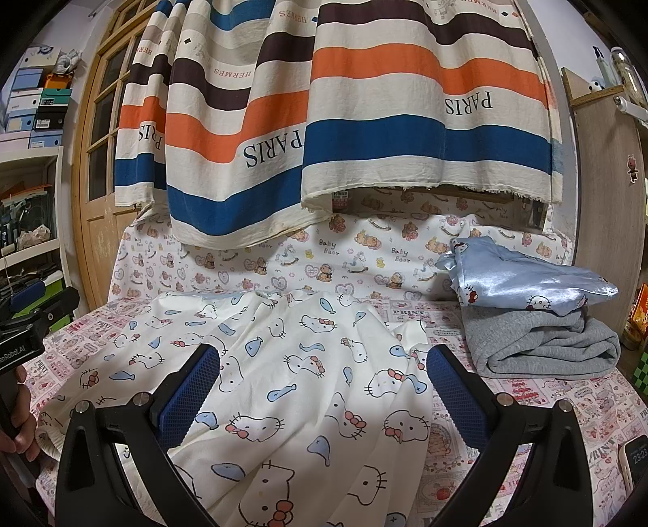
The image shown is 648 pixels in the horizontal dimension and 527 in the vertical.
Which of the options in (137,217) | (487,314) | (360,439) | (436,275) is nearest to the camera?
(360,439)

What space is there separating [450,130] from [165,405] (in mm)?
526

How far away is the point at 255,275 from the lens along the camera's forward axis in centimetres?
49.4

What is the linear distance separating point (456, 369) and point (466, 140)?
0.45 metres

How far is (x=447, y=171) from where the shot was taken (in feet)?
1.29

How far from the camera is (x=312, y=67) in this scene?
0.29 meters

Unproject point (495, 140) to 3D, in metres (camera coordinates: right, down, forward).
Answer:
(0.285, -0.221, 0.297)

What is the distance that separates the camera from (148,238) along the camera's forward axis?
1.698 ft

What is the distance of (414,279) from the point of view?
43.0 cm

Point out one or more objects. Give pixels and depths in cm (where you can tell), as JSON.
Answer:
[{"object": "striped curtain", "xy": [344, 122], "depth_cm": 31.3}, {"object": "phone", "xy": [636, 462]}]

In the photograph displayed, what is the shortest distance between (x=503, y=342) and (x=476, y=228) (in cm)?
25.5

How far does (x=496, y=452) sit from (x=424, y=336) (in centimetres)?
24.8

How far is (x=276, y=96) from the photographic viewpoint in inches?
12.84

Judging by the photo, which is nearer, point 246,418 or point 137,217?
point 246,418

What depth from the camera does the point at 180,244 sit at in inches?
19.71

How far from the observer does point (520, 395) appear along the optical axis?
178 millimetres

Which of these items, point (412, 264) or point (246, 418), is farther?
point (412, 264)

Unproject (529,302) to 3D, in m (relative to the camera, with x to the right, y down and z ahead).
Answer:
(0.221, 0.031, 0.198)
